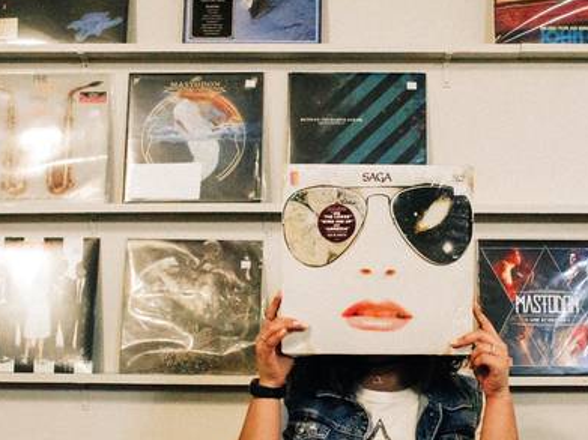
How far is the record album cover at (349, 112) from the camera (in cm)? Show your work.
Edges: (289, 119), (427, 119)
True size ≈ 37.4 cm
Apparent size = 427 − 289 = 138 px
Focal length ≈ 710 px
Distance = focal length × true size / apparent size = 710 × 37.4 / 138 = 192.4 cm
